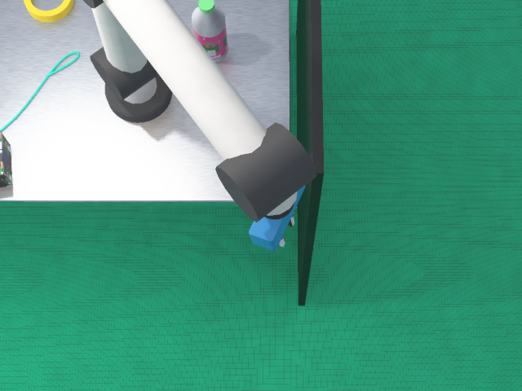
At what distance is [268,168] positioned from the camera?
1.332m

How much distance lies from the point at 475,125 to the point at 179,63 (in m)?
1.708

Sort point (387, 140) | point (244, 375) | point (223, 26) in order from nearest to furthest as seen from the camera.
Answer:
point (223, 26)
point (244, 375)
point (387, 140)

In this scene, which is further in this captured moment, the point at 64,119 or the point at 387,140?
the point at 387,140

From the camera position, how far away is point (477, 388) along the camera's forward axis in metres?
2.607

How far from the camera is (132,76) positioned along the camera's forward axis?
173.9 cm

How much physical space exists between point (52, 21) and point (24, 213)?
3.183 ft

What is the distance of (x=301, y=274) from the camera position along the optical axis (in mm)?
2366

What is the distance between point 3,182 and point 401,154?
4.578ft

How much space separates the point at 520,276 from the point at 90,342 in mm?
1274

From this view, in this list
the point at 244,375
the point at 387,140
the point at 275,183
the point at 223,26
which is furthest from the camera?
the point at 387,140

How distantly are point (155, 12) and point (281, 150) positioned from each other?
0.280 m

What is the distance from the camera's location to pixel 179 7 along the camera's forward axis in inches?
77.97

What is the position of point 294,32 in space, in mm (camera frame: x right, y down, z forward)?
(110, -529, 2991)

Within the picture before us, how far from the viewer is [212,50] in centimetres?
188.6

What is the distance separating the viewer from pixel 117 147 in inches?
73.84

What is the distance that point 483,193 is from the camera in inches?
110.22

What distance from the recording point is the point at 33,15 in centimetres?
196.1

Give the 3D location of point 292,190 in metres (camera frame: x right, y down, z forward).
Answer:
(0.047, -0.008, 1.363)

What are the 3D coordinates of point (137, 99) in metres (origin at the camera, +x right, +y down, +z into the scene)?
(-0.249, -0.193, 1.852)

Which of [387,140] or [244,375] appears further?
[387,140]

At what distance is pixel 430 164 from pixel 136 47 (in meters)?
1.408

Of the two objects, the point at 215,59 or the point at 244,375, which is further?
the point at 244,375
